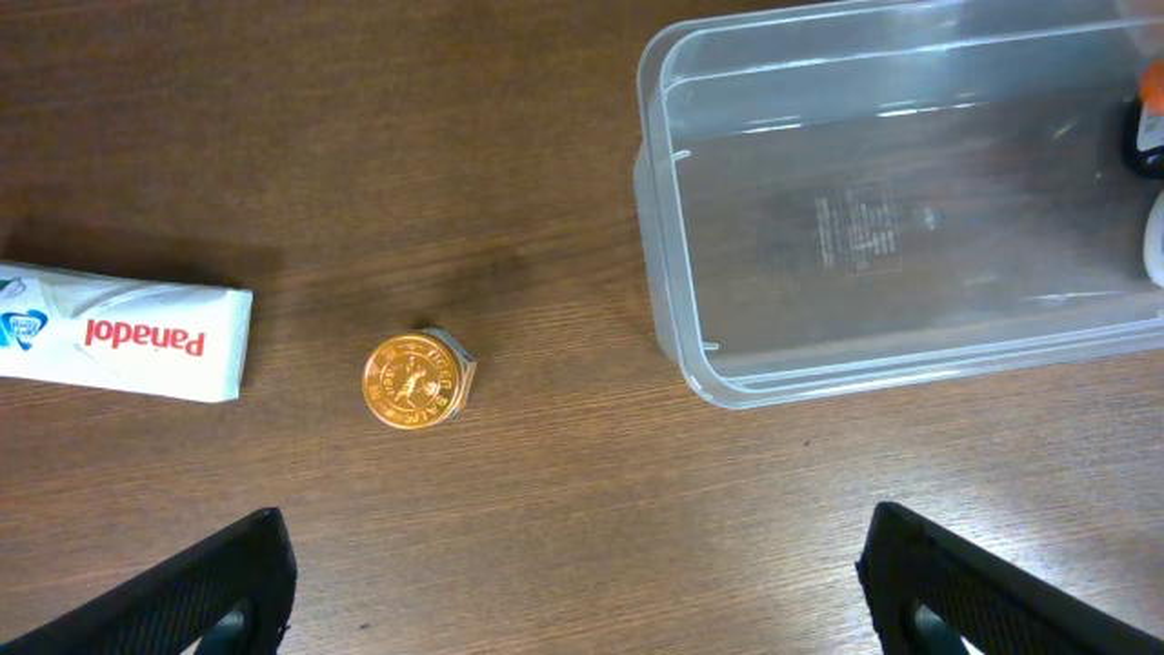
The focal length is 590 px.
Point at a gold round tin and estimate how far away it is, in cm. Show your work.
Location: (419, 381)
Endpoints: (419, 330), (419, 428)
Size in pixels = 428 - 330 = 98 px
Real size ≈ 3.9 cm
Depth = focal length × real size / size in pixels = 590 × 3.9 / 98 = 23.5 cm
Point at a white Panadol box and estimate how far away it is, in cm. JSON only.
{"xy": [119, 335], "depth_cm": 25.2}
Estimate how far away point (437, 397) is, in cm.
23.8
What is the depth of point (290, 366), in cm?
28.6
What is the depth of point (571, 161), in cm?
29.6
